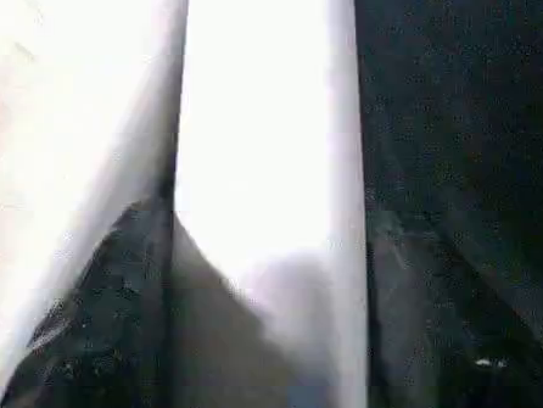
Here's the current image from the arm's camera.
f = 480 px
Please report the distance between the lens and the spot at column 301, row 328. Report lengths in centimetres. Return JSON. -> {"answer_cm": 9.1}
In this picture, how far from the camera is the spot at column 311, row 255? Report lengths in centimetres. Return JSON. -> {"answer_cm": 9.3}
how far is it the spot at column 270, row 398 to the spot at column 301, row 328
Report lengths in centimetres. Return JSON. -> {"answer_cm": 1.4}
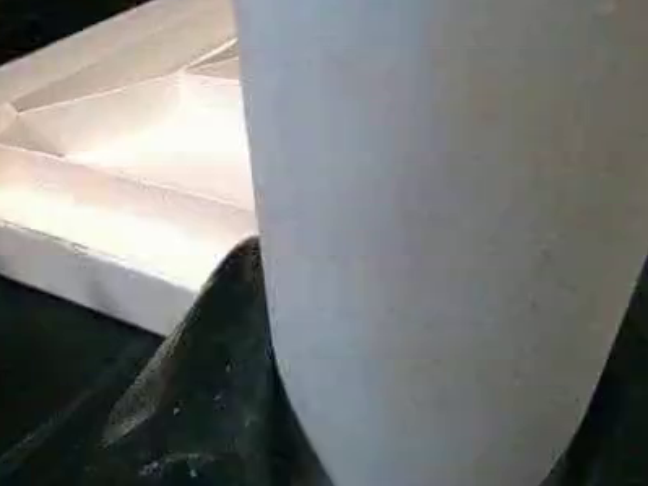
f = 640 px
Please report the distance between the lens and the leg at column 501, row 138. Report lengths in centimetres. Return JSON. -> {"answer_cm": 4.7}
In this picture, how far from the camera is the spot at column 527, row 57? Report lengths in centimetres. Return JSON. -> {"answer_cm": 4.4}
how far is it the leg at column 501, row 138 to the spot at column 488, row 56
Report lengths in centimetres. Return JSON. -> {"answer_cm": 0.7}
